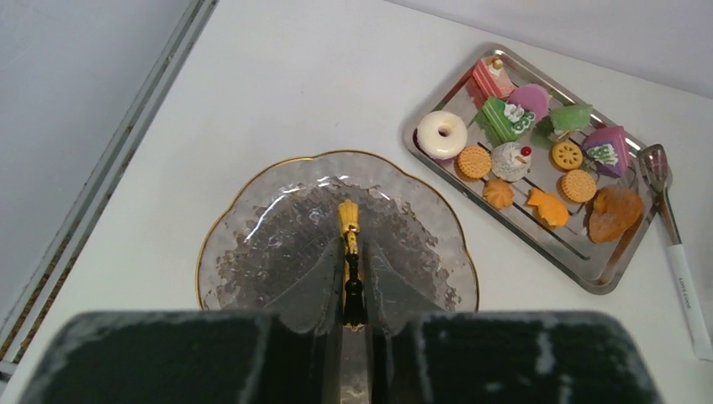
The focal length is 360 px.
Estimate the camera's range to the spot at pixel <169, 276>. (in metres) Approx. 0.429 metres.
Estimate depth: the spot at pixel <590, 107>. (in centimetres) Approx. 51.0 centimetres.
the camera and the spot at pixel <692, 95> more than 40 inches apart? No.
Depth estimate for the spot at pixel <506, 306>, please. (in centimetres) Approx. 45.6 centimetres.
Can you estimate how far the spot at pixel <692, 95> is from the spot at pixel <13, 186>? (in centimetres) Approx. 97.6 centimetres.
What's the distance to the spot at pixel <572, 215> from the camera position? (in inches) Approx. 19.9 inches.
